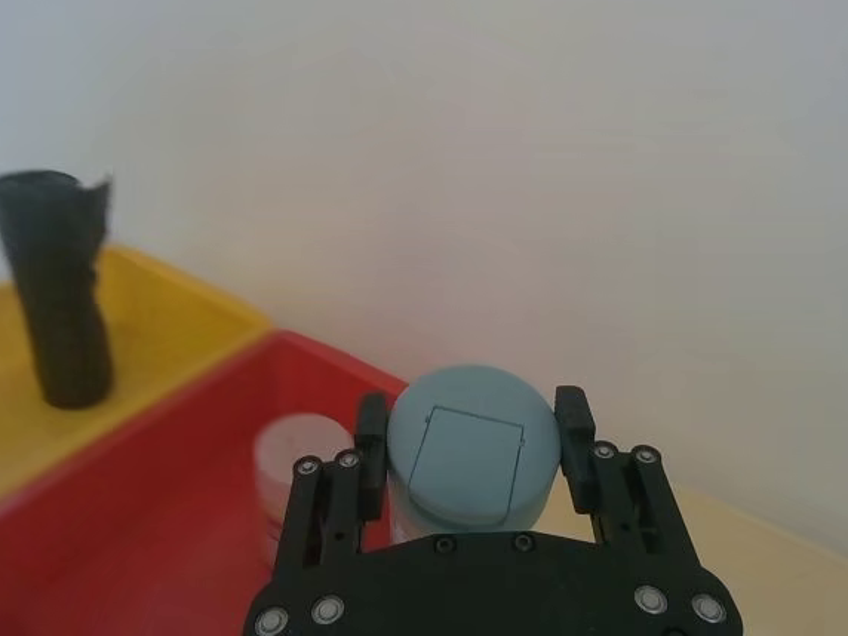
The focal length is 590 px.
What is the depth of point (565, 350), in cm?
35.3
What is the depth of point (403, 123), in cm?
34.8
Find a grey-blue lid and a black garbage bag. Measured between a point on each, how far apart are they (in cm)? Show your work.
Grey-blue lid: at (472, 432), depth ≈ 15.2 cm
Black garbage bag: at (51, 220), depth ≈ 28.9 cm
Gap in the image plane ≈ 21.4 cm
Depth gap = 28.9 - 15.2 = 13.7 cm
Total distance = √(gap in the image plane² + depth gap²) = √(21.4² + 13.7²) = 25.4 cm
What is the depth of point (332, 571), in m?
0.10
